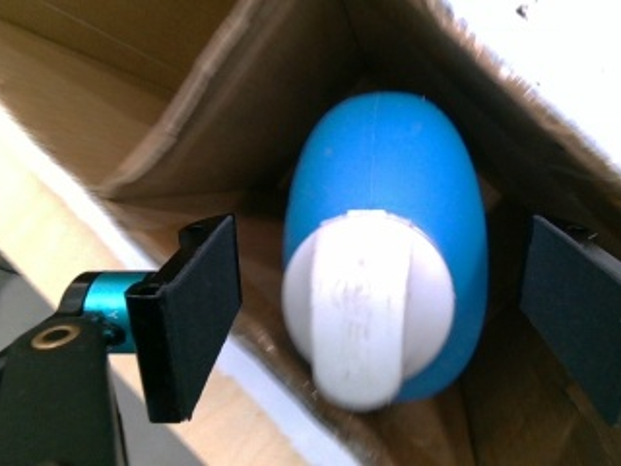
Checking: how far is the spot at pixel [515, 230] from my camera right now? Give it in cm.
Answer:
approximately 24.3 centimetres
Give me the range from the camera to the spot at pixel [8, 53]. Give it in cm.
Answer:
approximately 14.4 centimetres
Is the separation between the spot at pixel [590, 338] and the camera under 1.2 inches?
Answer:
nope
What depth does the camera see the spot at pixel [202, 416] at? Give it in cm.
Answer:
approximately 31.2 centimetres
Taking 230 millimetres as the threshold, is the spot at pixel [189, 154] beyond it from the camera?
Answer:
nope
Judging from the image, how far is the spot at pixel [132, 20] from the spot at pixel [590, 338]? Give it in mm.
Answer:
approximately 221 millimetres
